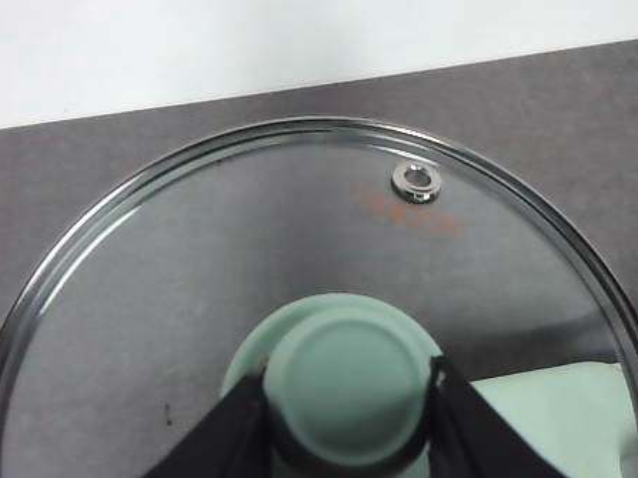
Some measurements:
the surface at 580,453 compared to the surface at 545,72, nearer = the surface at 580,453
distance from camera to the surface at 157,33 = 20.7 inches
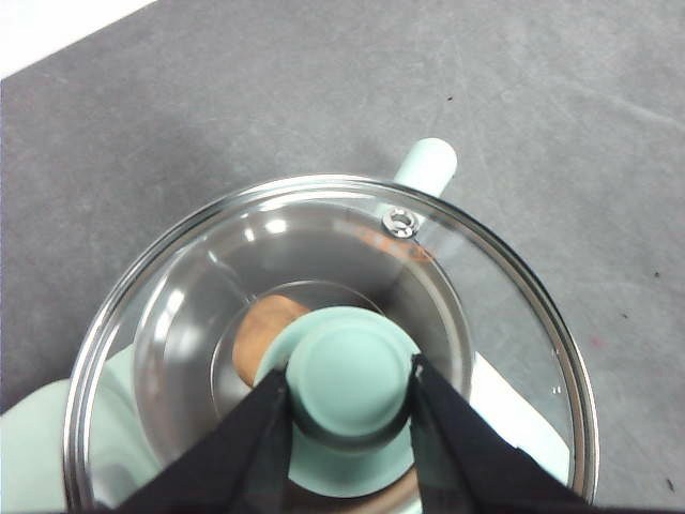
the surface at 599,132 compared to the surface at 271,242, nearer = the surface at 271,242
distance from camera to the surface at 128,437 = 6.0 inches
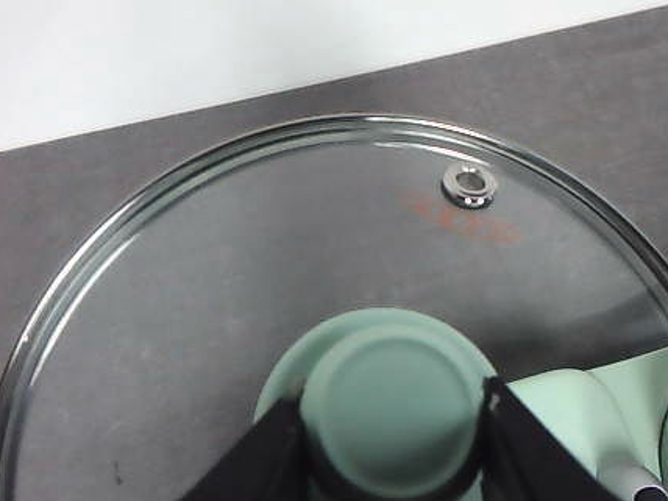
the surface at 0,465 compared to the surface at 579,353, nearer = the surface at 0,465
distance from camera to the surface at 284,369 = 4.9 inches
